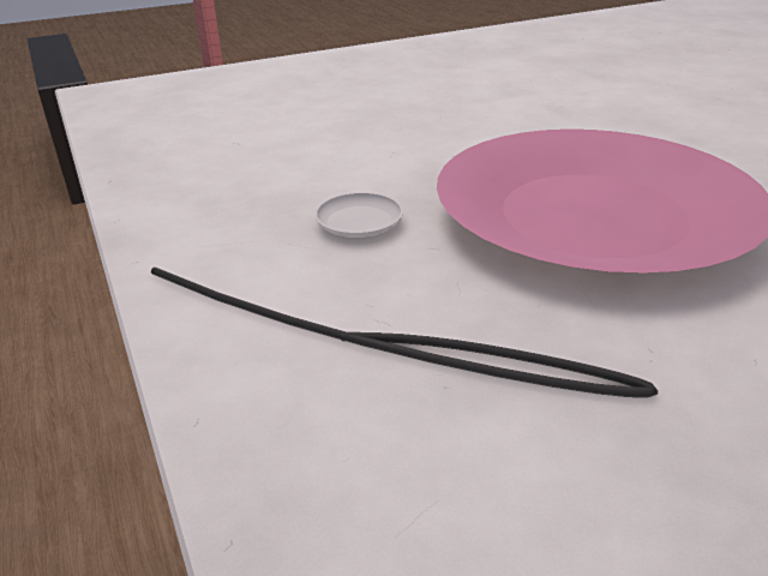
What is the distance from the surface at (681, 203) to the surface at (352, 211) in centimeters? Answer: 21.2 cm
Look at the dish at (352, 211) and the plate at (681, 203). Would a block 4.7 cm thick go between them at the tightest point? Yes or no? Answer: No
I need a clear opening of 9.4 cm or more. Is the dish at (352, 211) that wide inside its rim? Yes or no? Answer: No
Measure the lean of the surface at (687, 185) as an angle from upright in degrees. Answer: 67 degrees
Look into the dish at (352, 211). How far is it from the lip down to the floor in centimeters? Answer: 0.7 cm
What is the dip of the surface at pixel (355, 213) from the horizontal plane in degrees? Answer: 0 degrees
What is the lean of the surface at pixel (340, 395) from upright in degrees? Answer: 90 degrees
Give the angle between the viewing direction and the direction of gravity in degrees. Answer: 57 degrees
